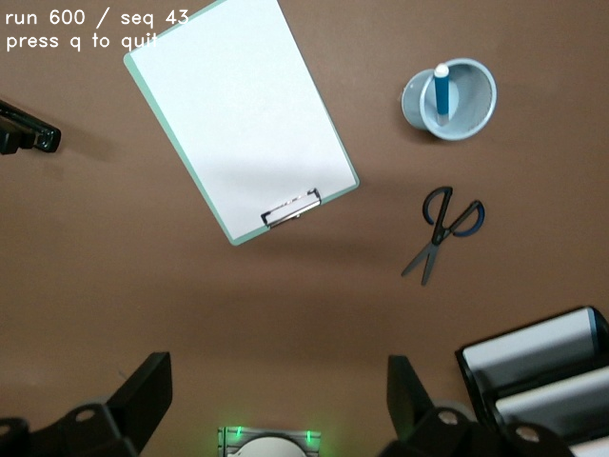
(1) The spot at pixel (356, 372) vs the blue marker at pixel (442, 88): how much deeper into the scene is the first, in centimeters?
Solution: 23.0 cm.
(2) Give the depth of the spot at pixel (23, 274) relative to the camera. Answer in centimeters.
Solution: 60.1 cm.
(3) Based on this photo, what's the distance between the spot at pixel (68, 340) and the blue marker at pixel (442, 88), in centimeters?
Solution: 70.8 cm.
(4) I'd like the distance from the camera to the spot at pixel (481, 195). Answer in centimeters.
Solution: 55.8 cm.
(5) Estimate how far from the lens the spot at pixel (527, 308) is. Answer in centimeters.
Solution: 61.6 cm.
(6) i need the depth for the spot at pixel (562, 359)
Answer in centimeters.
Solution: 61.8 cm.
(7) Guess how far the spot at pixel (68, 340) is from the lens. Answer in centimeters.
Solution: 63.8 cm.
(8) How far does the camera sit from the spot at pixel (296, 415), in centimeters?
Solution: 68.6 cm.
